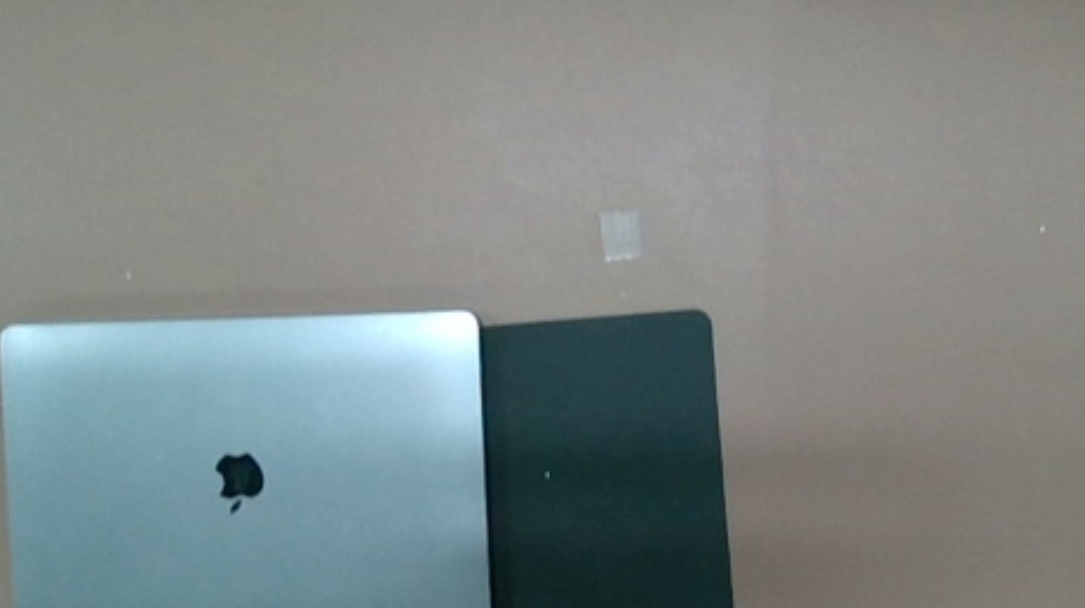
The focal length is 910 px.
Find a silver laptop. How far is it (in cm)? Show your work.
Pixel: (226, 477)
Edges: (7, 491), (483, 477)
Span in pixels = √((483 - 7)² + (491 - 477)²) = 476 px
Real span ≈ 30.1 cm
Distance from the camera = focal length · real span / span in pixels = 910 · 30.1 / 476 = 57.5 cm
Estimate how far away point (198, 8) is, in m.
0.573
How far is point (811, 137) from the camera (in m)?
0.572
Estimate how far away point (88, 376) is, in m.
0.567
